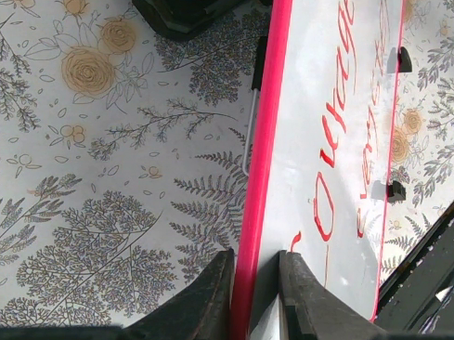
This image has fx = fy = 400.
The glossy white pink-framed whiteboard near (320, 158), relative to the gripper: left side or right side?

Right.

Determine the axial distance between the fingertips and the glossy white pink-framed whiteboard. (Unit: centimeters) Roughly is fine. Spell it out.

Six centimetres.

